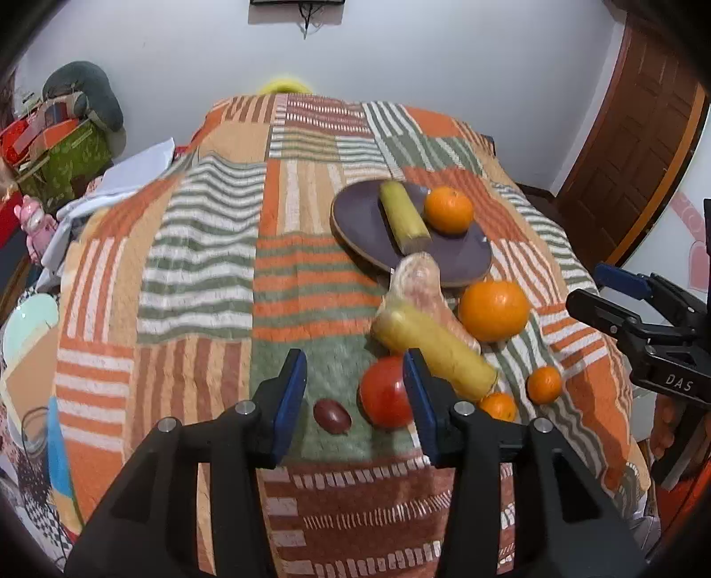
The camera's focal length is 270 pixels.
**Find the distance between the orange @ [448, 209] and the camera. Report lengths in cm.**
That's 29.9 cm.

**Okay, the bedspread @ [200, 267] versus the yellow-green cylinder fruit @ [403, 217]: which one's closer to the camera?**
It looks like the bedspread is nearer.

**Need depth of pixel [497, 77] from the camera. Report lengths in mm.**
Around 1045 mm.

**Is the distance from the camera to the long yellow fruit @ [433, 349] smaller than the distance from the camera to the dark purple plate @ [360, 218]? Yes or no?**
Yes

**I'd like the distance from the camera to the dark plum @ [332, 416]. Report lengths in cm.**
I'd estimate 16.1 cm.

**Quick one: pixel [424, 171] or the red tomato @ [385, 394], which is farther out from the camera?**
Pixel [424, 171], by depth.

